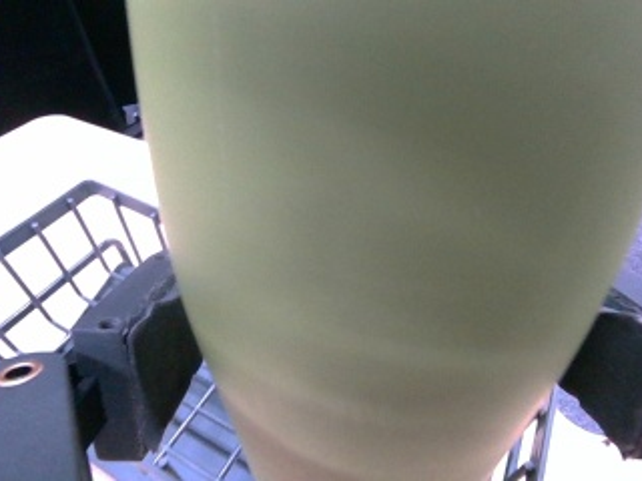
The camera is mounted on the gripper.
The surface at (71, 63) is at a depth of 1073 millimeters.
The scene depth at the surface at (31, 217) is 203 millimeters.
From where the picture was taken, the surface at (79, 175) is about 400 millimeters away.
The estimated distance from the surface at (71, 63) to the surface at (31, 217) is 1078 millimeters.
Measured from the camera, the surface at (53, 373) is 63 millimeters away.
The surface at (117, 257) sits 283 millimeters from the camera.
From the surface at (79, 175) to the surface at (139, 389) it is 389 millimeters.
